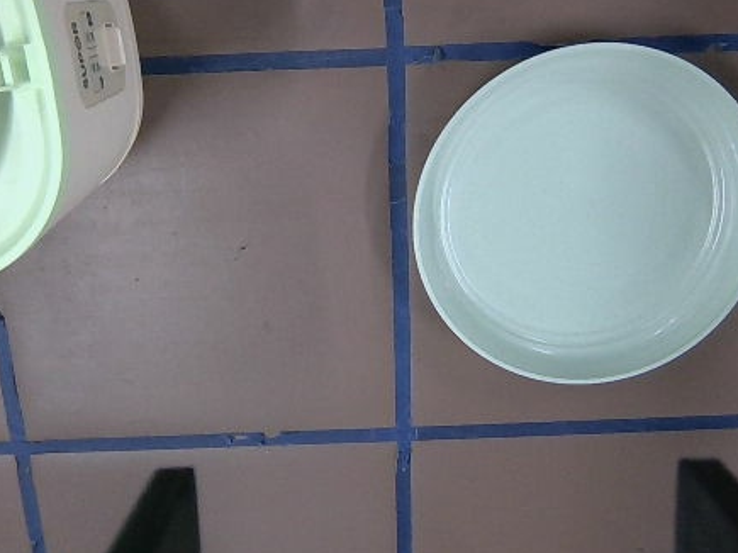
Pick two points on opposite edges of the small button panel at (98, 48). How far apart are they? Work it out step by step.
Actual size ~ 4.2 cm
Opposite edges: (90, 1), (107, 98)
Size in pixels = sqrt((107 - 90)**2 + (98 - 1)**2) = 98 px
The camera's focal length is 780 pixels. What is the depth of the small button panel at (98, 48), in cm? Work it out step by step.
Distance = focal length * actual size / size in pixels = 780 * 4.2 / 98 = 33.4 cm
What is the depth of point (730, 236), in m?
0.454
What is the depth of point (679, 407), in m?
0.500
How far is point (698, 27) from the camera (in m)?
0.435
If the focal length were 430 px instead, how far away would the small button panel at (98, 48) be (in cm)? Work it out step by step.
Distance = focal length * actual size / size in pixels = 430 * 4.2 / 98 = 18.4 cm
